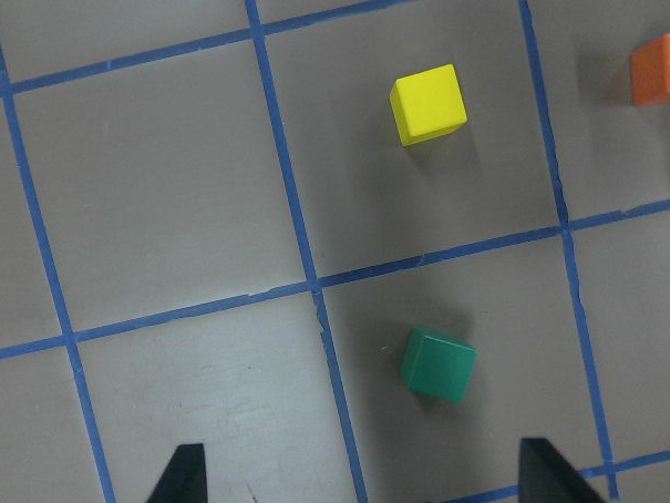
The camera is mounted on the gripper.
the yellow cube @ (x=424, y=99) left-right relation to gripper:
right
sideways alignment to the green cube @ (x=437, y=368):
right: 0.090m
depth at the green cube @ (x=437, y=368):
0.441m
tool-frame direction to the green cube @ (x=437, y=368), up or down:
down
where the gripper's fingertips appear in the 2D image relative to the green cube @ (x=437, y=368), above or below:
below
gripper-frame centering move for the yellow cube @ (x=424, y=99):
right: 0.076m, up: 0.169m
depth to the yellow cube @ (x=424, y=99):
0.427m
